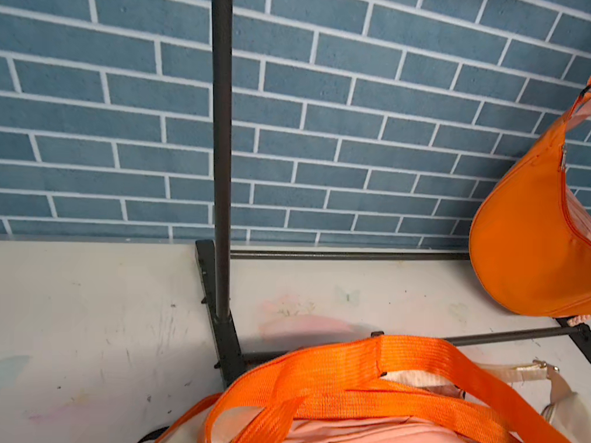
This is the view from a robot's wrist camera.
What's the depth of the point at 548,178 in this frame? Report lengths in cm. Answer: 55.1 centimetres, roughly.
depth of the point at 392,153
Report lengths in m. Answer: The camera is 0.646 metres from the point at 392,153.
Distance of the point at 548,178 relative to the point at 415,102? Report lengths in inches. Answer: My estimate is 8.7 inches.
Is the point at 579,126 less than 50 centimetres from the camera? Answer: No.
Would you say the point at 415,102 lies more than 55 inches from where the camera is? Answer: No.
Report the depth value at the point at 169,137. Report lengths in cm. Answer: It's 55.0 centimetres away.
